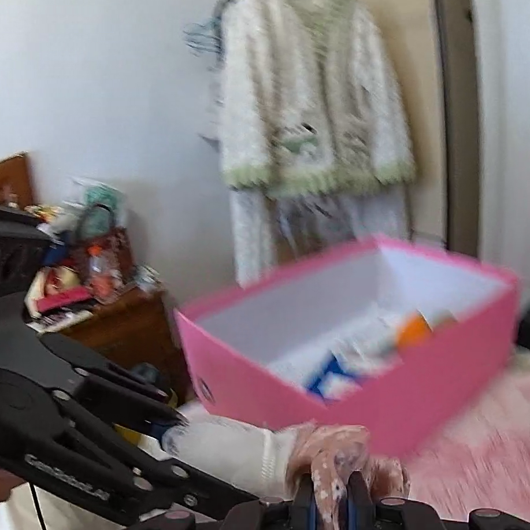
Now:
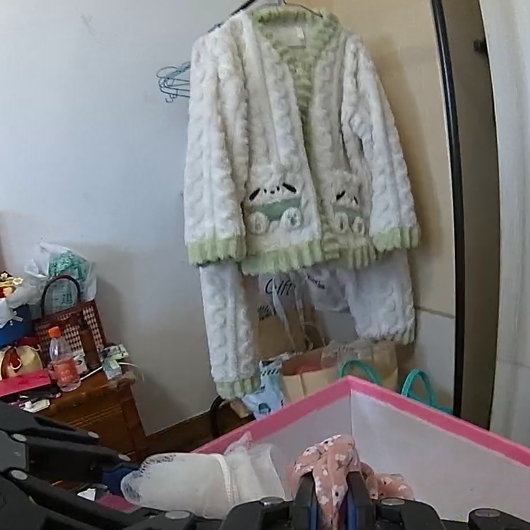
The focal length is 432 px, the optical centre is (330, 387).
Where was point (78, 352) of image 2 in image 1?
[114, 269]
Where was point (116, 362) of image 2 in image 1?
[149, 277]
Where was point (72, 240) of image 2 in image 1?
[101, 175]
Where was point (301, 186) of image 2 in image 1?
[318, 127]
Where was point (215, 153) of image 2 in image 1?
[249, 98]
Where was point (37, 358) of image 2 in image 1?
[74, 277]
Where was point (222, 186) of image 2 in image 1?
[255, 125]
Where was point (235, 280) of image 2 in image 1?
[261, 203]
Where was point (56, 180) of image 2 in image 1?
[88, 122]
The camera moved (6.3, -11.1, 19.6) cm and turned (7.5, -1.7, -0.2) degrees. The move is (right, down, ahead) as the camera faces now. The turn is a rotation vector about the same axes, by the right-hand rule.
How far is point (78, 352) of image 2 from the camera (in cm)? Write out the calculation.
In image 1: (114, 269)
Lens distortion: too large to triangulate
Estimated depth ≈ 104.4 cm
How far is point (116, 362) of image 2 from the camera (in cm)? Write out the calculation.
In image 1: (149, 277)
Lens distortion: too large to triangulate
Estimated depth ≈ 109.7 cm
